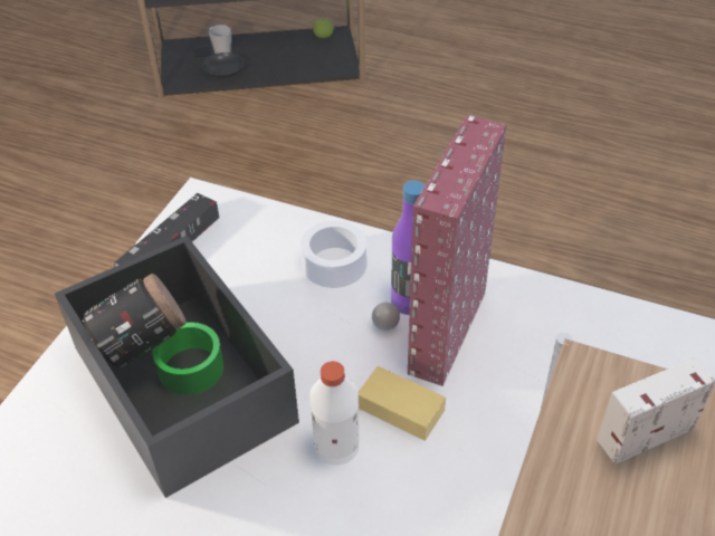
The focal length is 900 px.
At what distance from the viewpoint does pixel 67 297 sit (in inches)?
49.29

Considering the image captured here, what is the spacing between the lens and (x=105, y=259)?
2.351 m

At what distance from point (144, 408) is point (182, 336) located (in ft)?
0.378

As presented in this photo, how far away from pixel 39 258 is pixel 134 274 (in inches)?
46.28

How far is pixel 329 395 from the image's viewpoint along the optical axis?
1.097 meters

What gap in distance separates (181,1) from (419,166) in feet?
2.766

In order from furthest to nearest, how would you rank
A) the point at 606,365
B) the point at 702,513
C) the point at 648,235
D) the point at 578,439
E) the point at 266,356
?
the point at 648,235 > the point at 266,356 > the point at 606,365 > the point at 578,439 > the point at 702,513

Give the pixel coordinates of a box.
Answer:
[453,247]

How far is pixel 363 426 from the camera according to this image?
122.8 cm

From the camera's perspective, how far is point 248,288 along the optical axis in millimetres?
1411

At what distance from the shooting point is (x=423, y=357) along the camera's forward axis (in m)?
1.243

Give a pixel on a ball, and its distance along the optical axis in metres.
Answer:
[385, 316], 1.316 metres

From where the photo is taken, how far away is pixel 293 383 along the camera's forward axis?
1167 mm

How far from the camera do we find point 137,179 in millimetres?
2573

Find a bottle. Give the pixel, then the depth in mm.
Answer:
(334, 415), 1105 mm

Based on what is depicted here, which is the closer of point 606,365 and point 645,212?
point 606,365

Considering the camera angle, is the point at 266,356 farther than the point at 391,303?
No

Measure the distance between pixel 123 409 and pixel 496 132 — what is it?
23.06 inches

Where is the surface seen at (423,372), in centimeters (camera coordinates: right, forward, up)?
(9.4, 126.6, -14.8)

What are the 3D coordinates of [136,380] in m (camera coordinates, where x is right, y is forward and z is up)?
(-0.312, 1.287, -0.159)
